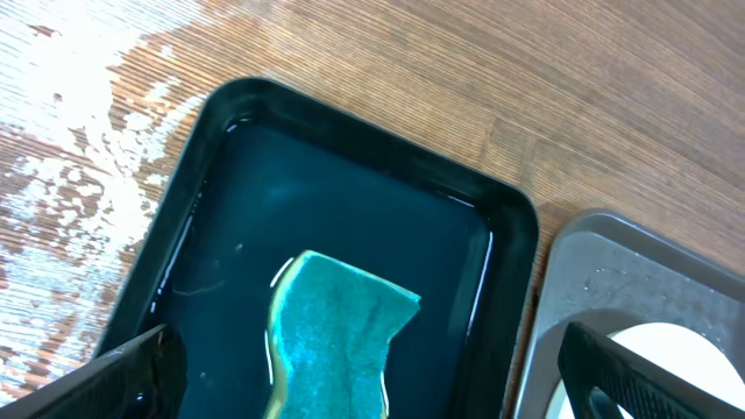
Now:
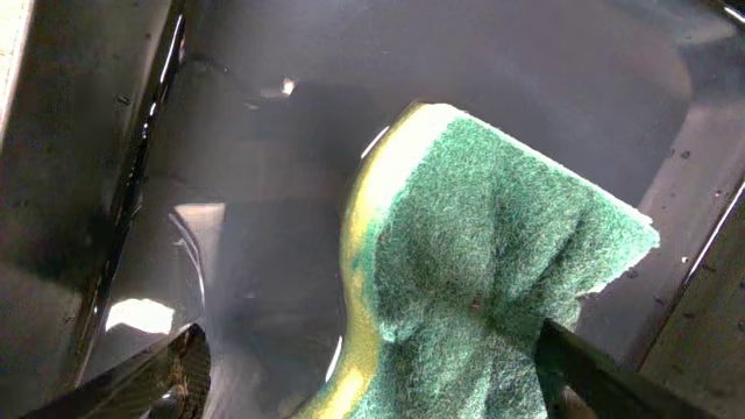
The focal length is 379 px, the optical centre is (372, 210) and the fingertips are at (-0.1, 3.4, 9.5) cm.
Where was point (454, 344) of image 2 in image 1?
[322, 365]
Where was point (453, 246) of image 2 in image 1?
[316, 313]
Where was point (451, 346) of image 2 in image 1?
[320, 366]
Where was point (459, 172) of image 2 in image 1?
[316, 280]
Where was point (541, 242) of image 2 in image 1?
[361, 309]
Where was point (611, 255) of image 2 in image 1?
[397, 314]
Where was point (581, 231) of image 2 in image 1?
[379, 303]
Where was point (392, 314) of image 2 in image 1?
[289, 350]
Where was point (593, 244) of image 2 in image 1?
[386, 309]
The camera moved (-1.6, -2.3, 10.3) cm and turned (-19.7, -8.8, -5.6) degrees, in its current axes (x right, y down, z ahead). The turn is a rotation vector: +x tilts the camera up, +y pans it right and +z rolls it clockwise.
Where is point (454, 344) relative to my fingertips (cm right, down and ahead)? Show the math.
Same point in image 1: (322, 365)
Lens distortion: small
With the camera's turn undone = (322, 365) rotated by (19.7, 8.8, 5.6) degrees = (375, 224)
Parallax in y = 224 - 344 = -120 px
Pixels from centre = 224 - 210 = 14 px
Depth = (focal length * move down - pixels from centre * move ahead) / parallax = (379 * (-2.3) - 14 * 10.3) / (-120) = (-871.7 - 144.2) / (-120) = -1015.9 / (-120) = 8.5 cm
Right of the camera = (x - centre x) * depth / focal length = (454 - 372) * 8.5 / 379 = 1.8 cm
Down from the camera = (y - centre y) * depth / focal length = (344 - 210) * 8.5 / 379 = 3.0 cm
Offset = (right, down, depth) - fingertips = (1.8, 3.0, 8.5) - (-0.1, 3.4, 9.5) = (1.9, -0.4, -1.0) cm
Would the fingertips close on that exact spot? yes
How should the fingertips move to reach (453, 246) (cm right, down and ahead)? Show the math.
Same point in image 1: (316, 313)
Lens distortion: small
With the camera's turn undone = (316, 313) rotated by (19.7, 8.8, 5.6) degrees = (373, 177)
Parallax in x = 373 - 453 = -80 px
Pixels from centre = 373 - 372 = 1 px
Depth = (focal length * move right - pixels from centre * move ahead) / parallax = (379 * (-1.6) - 1 * 10.3) / (-80) = (-606.4 - 10.3) / (-80) = -616.7 / (-80) = 7.7 cm
Right of the camera = (x - centre x) * depth / focal length = (453 - 372) * 7.7 / 379 = 1.6 cm
Down from the camera = (y - centre y) * depth / focal length = (246 - 210) * 7.7 / 379 = 0.7 cm
Offset = (right, down, depth) - fingertips = (1.6, 0.7, 7.7) - (-0.1, 3.4, 9.5) = (1.7, -2.7, -1.8) cm
Would the fingertips close on that exact spot? no
